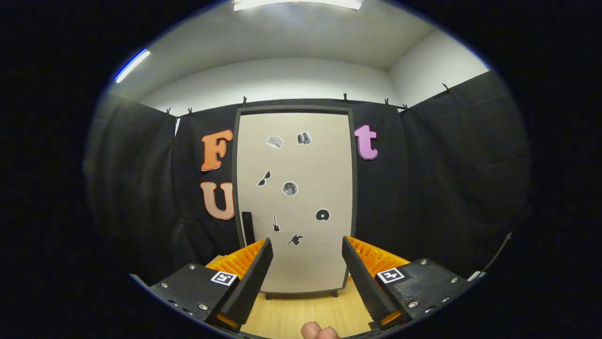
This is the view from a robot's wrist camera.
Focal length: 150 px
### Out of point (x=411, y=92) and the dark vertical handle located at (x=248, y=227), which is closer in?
The dark vertical handle located at (x=248, y=227), by the look of it.

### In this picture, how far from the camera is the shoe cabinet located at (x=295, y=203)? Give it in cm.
The depth is 43.8 cm.

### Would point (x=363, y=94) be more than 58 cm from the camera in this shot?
Yes

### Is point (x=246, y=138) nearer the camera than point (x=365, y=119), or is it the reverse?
Pretty sure it's point (x=246, y=138).

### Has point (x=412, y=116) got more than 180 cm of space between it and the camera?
No

